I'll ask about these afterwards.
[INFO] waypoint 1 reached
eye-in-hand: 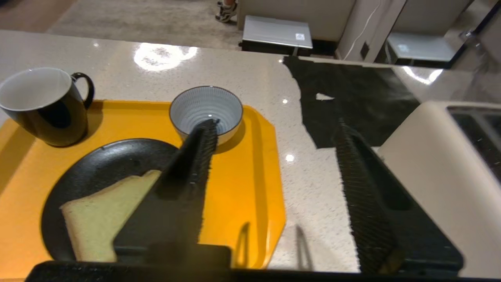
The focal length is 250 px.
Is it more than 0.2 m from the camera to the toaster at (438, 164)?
yes
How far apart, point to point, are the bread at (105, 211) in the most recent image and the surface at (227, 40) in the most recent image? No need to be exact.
approximately 1.91 m
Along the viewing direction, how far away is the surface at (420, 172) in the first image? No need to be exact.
approximately 0.31 m
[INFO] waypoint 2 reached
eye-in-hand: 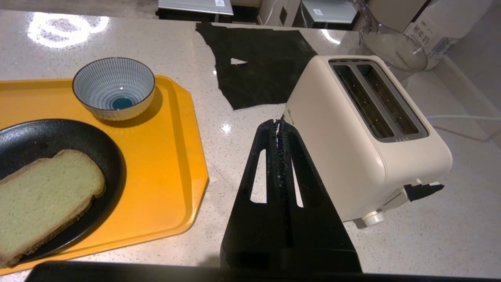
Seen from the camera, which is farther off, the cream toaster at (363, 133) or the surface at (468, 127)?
the surface at (468, 127)
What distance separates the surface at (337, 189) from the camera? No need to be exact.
approximately 0.34 m
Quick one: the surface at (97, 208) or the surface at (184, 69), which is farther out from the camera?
the surface at (184, 69)
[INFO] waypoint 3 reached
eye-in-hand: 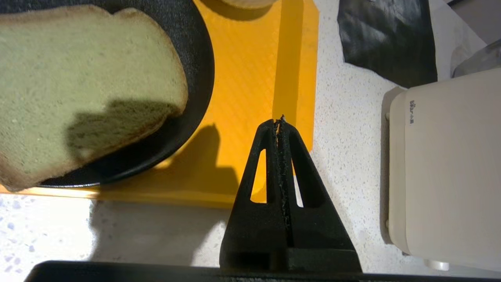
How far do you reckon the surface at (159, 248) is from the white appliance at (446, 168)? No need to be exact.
approximately 0.32 m
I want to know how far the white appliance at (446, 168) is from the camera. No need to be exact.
approximately 0.29 m
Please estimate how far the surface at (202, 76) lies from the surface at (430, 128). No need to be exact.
approximately 0.29 m
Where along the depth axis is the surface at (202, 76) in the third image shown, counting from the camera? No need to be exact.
approximately 0.22 m
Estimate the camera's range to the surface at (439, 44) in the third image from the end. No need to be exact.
approximately 1.94 m
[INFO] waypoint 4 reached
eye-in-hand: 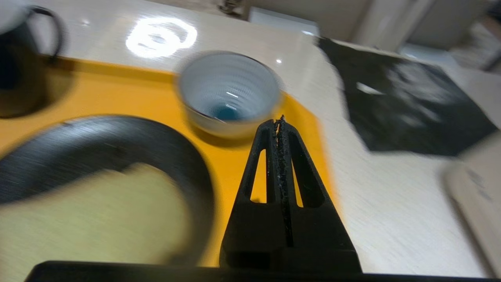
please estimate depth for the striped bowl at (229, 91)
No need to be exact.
approximately 0.32 m
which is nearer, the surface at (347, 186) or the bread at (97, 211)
the bread at (97, 211)
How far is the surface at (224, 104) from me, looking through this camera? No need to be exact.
approximately 0.32 m
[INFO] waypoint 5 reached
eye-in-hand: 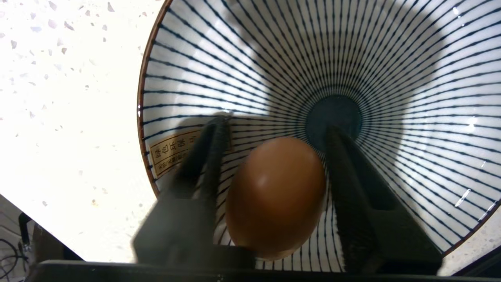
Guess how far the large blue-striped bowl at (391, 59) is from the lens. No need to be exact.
approximately 0.12 m
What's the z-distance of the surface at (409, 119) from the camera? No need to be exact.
approximately 0.13 m
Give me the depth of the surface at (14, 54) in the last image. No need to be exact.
approximately 0.12 m
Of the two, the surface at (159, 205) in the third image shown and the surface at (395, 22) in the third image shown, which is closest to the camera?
the surface at (159, 205) in the third image shown
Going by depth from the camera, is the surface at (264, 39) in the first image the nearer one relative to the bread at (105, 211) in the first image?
no
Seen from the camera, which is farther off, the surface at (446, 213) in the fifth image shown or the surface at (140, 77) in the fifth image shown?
the surface at (446, 213) in the fifth image shown
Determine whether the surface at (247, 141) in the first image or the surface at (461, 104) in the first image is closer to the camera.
the surface at (461, 104) in the first image
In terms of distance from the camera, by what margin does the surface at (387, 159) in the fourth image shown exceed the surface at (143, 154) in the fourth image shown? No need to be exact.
approximately 0.08 m
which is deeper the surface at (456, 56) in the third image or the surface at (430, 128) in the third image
the surface at (456, 56) in the third image
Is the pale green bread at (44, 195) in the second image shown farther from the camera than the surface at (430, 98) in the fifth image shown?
yes
